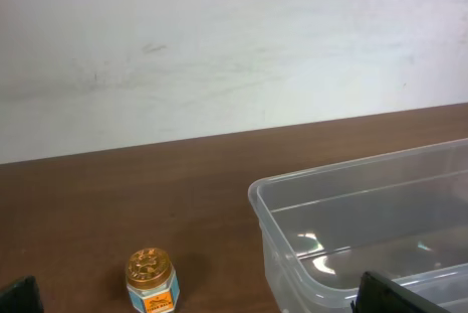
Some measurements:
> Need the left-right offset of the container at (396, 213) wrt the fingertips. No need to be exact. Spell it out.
Right by nineteen centimetres.
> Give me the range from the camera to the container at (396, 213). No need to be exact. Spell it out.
Thirty-two centimetres.
